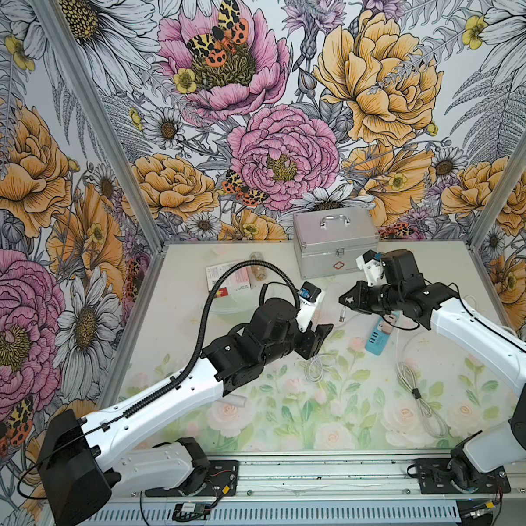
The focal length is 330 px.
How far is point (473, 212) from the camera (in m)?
1.18
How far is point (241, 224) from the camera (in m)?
1.22
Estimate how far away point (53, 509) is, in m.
0.41
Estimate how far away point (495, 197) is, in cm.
110.4
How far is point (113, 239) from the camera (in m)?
1.00
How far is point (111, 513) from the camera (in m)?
0.72
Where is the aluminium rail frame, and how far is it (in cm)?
(305, 492), 74.3 cm
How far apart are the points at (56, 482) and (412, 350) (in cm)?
80.8
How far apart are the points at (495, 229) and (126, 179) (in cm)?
123.1
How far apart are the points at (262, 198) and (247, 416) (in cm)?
67.9
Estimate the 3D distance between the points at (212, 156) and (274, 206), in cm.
25.8
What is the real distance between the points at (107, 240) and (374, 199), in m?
0.84
